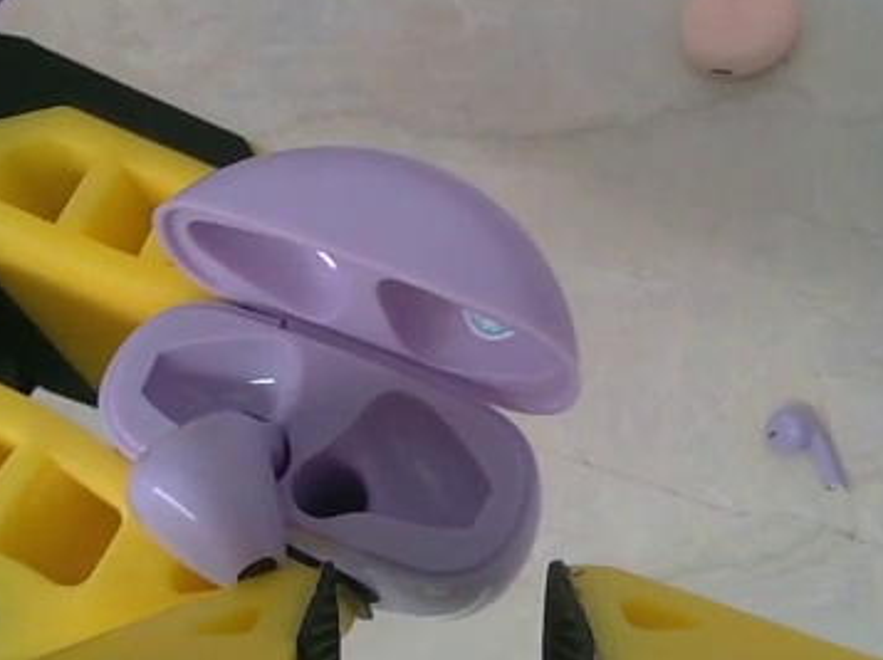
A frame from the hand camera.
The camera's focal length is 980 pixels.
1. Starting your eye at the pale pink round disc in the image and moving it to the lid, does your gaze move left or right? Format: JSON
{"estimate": "left"}
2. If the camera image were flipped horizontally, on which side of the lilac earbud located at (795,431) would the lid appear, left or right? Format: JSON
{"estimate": "right"}
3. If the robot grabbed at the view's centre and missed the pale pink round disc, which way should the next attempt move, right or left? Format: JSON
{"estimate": "right"}
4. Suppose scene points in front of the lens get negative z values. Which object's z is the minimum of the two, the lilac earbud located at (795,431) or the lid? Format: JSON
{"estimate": "the lilac earbud"}
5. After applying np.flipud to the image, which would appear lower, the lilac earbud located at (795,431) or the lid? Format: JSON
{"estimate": "the lid"}
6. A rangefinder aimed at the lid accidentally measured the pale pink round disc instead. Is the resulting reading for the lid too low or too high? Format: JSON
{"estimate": "too high"}
